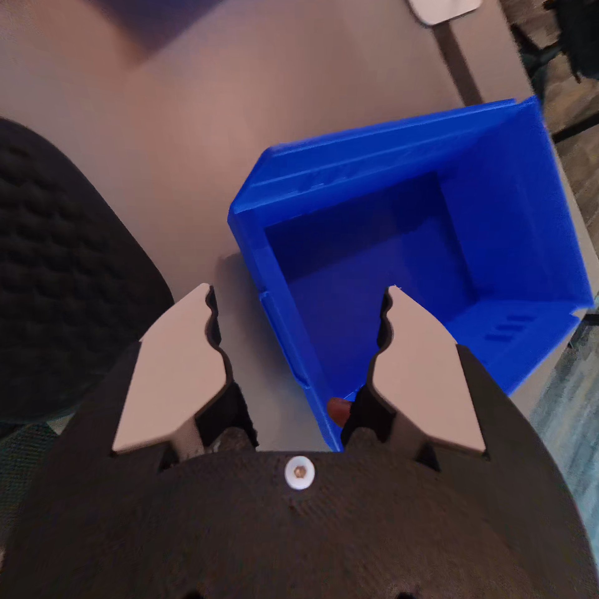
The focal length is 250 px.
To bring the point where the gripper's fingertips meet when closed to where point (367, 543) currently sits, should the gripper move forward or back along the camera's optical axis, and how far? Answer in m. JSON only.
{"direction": "back", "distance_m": 0.103}

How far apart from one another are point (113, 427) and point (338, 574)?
57 mm

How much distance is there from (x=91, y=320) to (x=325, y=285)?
186 mm

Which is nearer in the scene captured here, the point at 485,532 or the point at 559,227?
the point at 485,532

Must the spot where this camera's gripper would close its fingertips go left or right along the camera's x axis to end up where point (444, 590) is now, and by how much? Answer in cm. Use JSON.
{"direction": "right", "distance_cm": 2.3}

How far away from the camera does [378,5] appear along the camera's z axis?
299 millimetres

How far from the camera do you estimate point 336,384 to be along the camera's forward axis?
0.250 m

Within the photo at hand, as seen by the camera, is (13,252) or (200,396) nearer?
(200,396)

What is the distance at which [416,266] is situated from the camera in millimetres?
300

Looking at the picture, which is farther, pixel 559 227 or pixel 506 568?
pixel 559 227

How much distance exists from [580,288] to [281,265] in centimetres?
30.4

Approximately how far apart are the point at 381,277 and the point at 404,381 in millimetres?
218

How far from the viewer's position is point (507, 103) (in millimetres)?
214

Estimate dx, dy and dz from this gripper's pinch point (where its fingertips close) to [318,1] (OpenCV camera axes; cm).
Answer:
(2.2, -30.8, 12.2)

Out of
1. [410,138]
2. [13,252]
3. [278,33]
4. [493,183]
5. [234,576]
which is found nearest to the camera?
[234,576]

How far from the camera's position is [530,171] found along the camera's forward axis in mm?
249

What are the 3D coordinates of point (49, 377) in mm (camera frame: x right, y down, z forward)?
(-152, 47, 152)

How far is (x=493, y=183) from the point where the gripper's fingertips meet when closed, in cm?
27.9

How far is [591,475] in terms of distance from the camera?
1.804m

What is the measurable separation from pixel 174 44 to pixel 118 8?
41 millimetres

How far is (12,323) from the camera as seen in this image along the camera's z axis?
147 millimetres

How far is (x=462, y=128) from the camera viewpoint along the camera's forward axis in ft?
0.719

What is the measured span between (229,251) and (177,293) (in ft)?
0.179

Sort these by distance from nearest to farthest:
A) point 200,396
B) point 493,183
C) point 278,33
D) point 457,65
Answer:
point 200,396, point 278,33, point 493,183, point 457,65

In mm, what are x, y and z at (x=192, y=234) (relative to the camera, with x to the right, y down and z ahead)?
(-88, -53, 206)

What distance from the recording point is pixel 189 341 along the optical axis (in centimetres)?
8.7

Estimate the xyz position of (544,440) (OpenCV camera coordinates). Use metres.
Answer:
(1.567, 0.902, 1.607)
